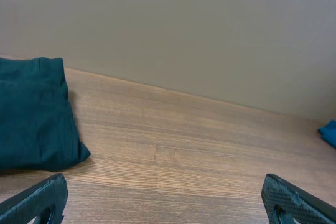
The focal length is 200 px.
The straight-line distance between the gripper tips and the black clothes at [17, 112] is 26.6 cm.
